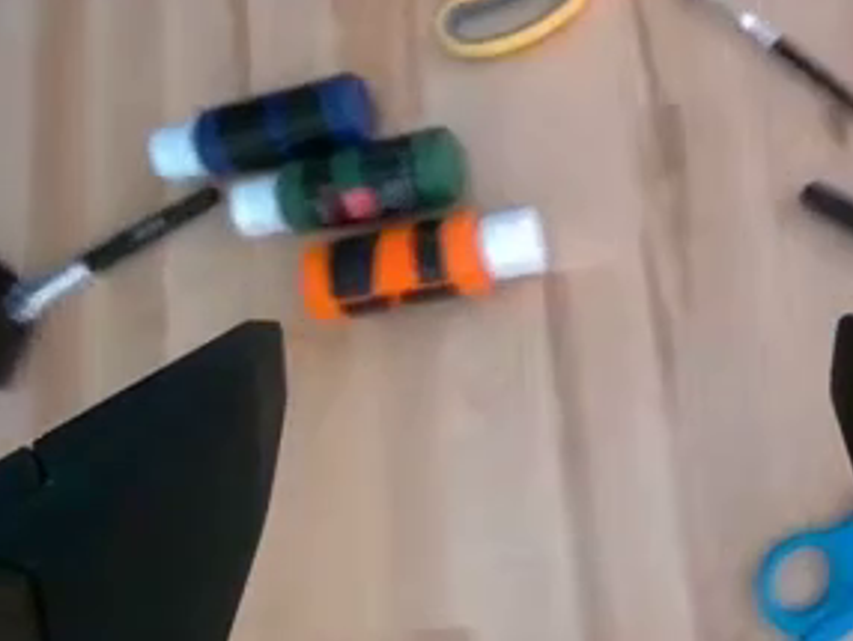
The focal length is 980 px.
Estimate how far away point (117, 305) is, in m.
0.46
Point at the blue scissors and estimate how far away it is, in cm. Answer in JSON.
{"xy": [815, 624], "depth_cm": 34.7}
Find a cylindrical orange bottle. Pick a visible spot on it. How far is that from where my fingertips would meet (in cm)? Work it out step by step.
Where the fingertips would meet: at (583, 369), depth ≈ 10.9 cm
Cylindrical orange bottle: at (430, 257), depth ≈ 39.4 cm
Forward = object depth - fingertip depth = 39.4 - 10.9 = 28.5 cm
Right of the fingertips ≈ -3.4 cm
Down from the fingertips ≈ 0.3 cm
Distance = √(forward² + right² + down²) = √(28.5² + (-3.4)² + 0.3²) = 28.7 cm
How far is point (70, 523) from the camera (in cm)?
6.3
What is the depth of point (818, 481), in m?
0.36
